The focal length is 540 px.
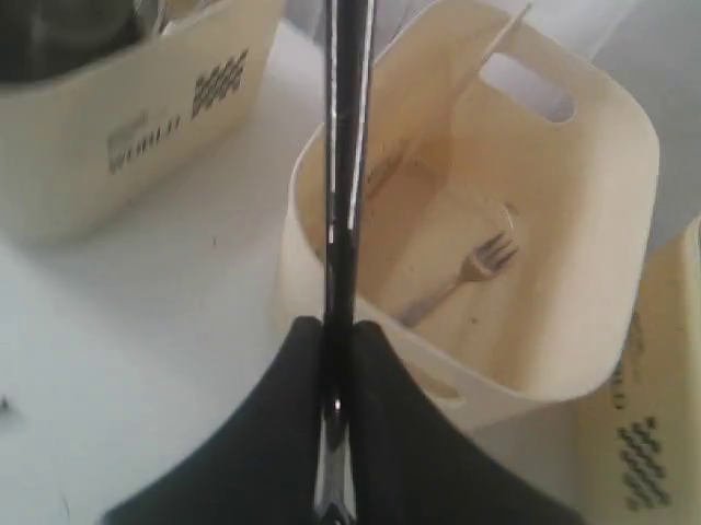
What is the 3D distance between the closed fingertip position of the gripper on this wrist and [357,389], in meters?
0.03

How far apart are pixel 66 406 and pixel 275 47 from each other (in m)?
0.37

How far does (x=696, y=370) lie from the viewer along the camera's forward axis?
30.0 centimetres

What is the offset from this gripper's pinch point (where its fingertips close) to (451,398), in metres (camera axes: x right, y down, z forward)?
(0.053, 0.051, 0.168)

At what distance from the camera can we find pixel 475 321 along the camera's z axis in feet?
1.37

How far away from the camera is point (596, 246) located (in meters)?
0.36

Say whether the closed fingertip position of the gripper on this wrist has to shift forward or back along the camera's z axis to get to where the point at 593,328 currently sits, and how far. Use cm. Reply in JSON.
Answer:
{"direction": "forward", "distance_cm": 18.2}

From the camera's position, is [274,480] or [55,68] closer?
[274,480]

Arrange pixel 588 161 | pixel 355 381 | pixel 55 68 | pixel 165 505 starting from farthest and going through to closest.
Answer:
1. pixel 588 161
2. pixel 55 68
3. pixel 355 381
4. pixel 165 505

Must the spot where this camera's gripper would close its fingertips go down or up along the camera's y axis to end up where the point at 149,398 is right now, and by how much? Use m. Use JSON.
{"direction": "down", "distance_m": 0.066}

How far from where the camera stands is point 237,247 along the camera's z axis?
1.345ft

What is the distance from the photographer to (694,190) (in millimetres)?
484

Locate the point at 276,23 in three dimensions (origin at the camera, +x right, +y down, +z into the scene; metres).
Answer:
(-0.053, -0.158, 0.395)

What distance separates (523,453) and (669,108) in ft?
1.00

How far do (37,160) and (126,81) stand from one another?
0.07m

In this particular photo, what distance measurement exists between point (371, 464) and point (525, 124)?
1.287 ft

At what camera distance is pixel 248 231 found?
42.0cm

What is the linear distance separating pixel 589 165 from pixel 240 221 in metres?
0.27

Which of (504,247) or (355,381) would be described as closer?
(355,381)

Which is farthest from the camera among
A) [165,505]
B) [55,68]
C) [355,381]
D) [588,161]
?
[588,161]

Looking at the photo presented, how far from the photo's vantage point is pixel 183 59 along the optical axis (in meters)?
0.33

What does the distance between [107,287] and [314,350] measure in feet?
1.02

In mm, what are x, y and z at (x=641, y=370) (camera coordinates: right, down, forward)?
(188, 84, 351)

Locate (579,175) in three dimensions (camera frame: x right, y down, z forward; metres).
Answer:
(0.175, -0.049, 0.411)

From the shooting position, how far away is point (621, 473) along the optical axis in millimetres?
338

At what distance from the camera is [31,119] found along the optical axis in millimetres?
271

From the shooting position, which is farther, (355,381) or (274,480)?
(355,381)
